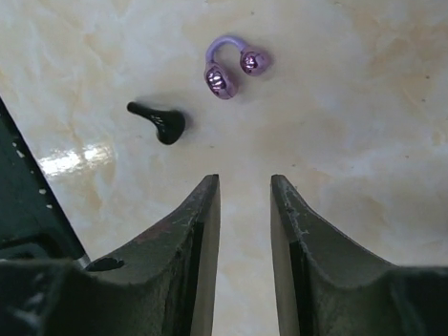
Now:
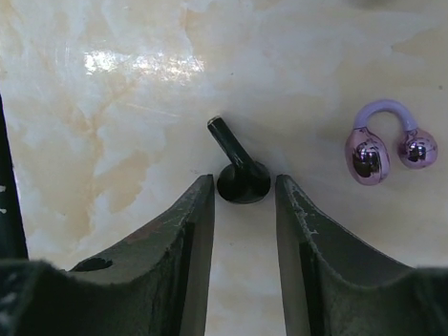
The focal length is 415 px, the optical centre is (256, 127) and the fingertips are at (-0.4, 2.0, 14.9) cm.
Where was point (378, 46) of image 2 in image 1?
[198, 4]
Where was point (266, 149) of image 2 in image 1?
[172, 105]
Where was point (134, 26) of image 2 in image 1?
[64, 57]
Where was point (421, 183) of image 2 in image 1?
[281, 86]
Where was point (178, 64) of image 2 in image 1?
[95, 70]
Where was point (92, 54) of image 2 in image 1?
[51, 84]
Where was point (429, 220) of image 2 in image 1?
[305, 114]
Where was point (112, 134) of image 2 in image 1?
[83, 130]
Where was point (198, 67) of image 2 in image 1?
[106, 67]
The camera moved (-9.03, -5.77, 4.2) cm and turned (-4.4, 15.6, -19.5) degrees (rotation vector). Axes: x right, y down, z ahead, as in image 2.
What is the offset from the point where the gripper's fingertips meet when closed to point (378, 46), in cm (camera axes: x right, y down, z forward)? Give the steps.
In image 1: (198, 4)
Lens distortion: small
With the camera's turn undone = (198, 4) rotated by (4.4, -15.6, 19.5) degrees = (130, -74)
Disparity in x = 130 - 378 = -248 px
Pixels from centre = 130 - 256 = -126 px
Depth = (focal length * move right - pixels from centre * move ahead) / disparity = (415 * (-9.03) - (-126) * 4.2) / (-248) = (-3747.45 - (-529.2)) / (-248) = -3218.25 / (-248) = 13.0 cm
Right of the camera = (x - centre x) * depth / focal length = (378 - 256) * 13.0 / 415 = 3.8 cm
Down from the camera = (y - centre y) * depth / focal length = (46 - 127) * 13.0 / 415 = -2.5 cm
Offset = (right, down, depth) - fingertips = (3.8, -2.5, 13.0) - (-0.4, 2.0, 14.9) = (4.2, -4.5, -1.9) cm
Between the fingers? no
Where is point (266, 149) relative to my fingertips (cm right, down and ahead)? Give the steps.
In image 1: (172, 105)
Lens distortion: small
With the camera's turn undone = (172, 105) rotated by (4.4, -15.6, 19.5) degrees = (65, 19)
Disparity in x = 65 - 266 = -201 px
Pixels from centre = 65 - 256 = -191 px
Depth = (focal length * move right - pixels from centre * move ahead) / disparity = (415 * (-9.03) - (-191) * 4.2) / (-201) = (-3747.45 - (-802.2)) / (-201) = -2945.25 / (-201) = 14.7 cm
Right of the camera = (x - centre x) * depth / focal length = (266 - 256) * 14.7 / 415 = 0.4 cm
Down from the camera = (y - centre y) * depth / focal length = (149 - 127) * 14.7 / 415 = 0.8 cm
Offset = (right, down, depth) - fingertips = (0.4, 0.8, 14.7) - (-0.4, 2.0, 14.9) = (0.8, -1.2, -0.2) cm
Between the fingers? maybe
